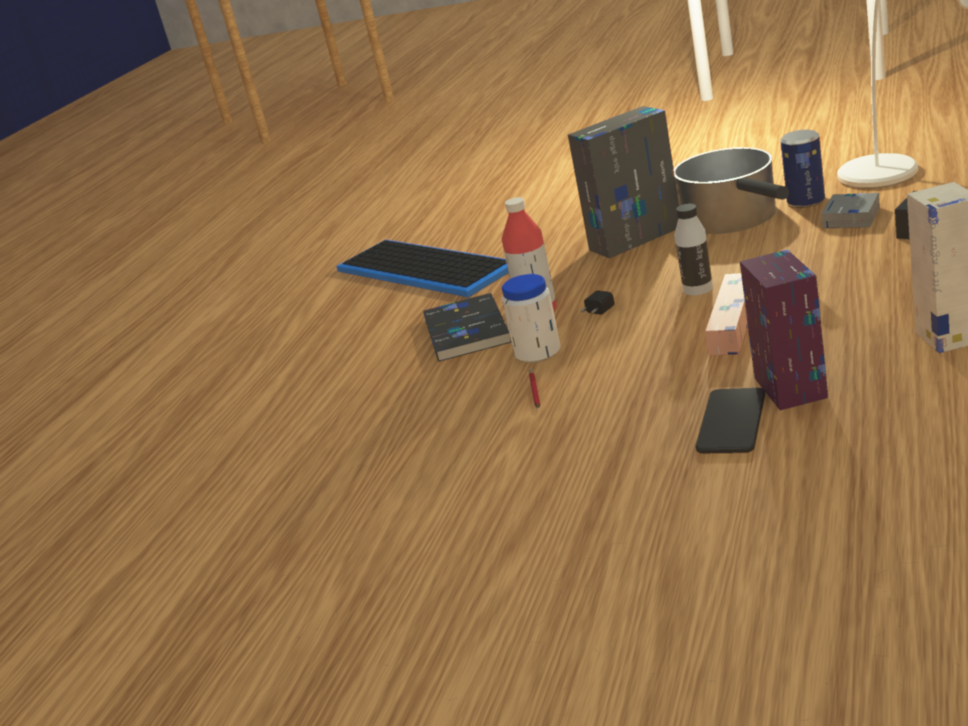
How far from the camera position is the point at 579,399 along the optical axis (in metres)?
1.68

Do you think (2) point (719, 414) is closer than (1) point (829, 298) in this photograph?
Yes

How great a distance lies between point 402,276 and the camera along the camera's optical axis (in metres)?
2.20

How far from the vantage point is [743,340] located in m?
1.73

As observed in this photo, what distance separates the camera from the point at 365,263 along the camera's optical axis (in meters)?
2.29

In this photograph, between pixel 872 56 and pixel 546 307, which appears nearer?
pixel 546 307

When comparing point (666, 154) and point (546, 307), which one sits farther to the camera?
point (666, 154)

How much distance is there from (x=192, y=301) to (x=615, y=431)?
1.08m

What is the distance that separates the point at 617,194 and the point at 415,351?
1.480 ft

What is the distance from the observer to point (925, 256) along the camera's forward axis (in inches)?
61.13

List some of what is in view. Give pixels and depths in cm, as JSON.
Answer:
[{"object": "pot", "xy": [732, 195], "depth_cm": 206.1}, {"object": "box", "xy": [625, 181], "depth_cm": 207.2}]

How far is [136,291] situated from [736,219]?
3.951 ft

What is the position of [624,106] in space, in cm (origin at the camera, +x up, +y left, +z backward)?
(61.2, -33.6, -291.6)

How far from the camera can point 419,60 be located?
3867 millimetres

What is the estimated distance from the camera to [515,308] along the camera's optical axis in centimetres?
177.0

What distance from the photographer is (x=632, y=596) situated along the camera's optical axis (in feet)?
4.20

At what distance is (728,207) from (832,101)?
70.5cm

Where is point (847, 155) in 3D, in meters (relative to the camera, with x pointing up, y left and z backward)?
(0.393, -0.687, -2.308)
